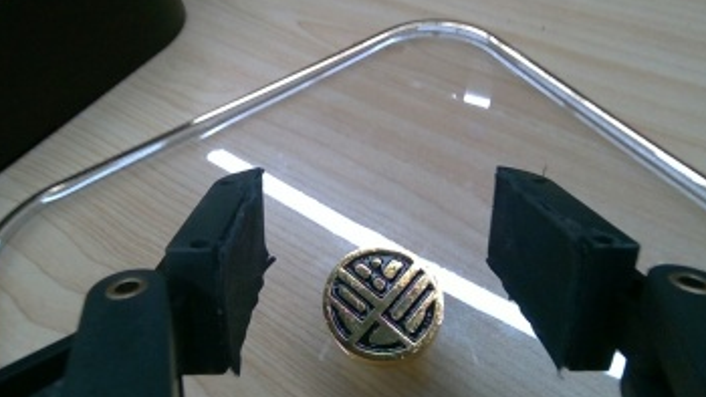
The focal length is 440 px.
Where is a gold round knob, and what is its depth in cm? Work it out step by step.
Location: (384, 303)
Opposite edges: (323, 305), (442, 305)
Apparent size = 442 - 323 = 119 px
Physical size ≈ 3.2 cm
Depth = focal length × physical size / apparent size = 440 × 3.2 / 119 = 11.8 cm
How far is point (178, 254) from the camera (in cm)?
6.9
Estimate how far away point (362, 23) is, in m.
0.245
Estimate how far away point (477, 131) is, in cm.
18.9
